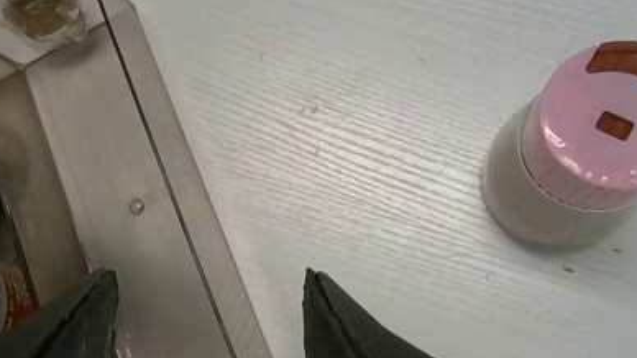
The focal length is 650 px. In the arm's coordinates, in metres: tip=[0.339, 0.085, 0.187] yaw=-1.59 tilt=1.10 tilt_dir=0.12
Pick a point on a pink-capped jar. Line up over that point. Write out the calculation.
Pink-capped jar: pixel (618, 122)
Going straight down, the gripper lands at: (320, 315)
Error right in the image ≈ 0.106 m
Error up in the image ≈ 0.052 m
Image right, in the arm's axes = (cos(yaw), sin(yaw)) = (cos(-1.59), sin(-1.59)) = (-0.019, -1.000)
Image up, in the arm's axes = (-sin(yaw), cos(yaw)) = (1.000, -0.019)
Move = error right * image right + error up * image up = 0.106 * (-0.019, -1.000) + 0.052 * (1.000, -0.019) = (0.050, -0.107) m
New position = tip + move = (0.339, 0.085) + (0.050, -0.107) = (0.389, -0.022) m
Distance to move = sqrt(0.050^2 + (-0.107)^2) = 0.118 m
Lined up to begin with (within 0.02 m)? 0.118 >= 0.02, so no
